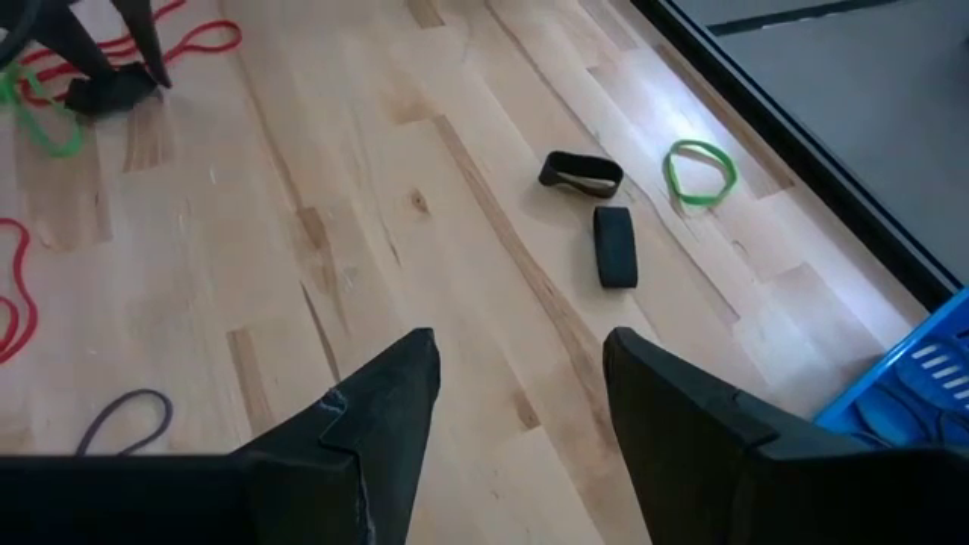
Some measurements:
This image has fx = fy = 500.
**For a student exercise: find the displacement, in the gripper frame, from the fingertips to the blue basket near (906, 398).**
right by 233 mm / down by 114 mm / forward by 141 mm

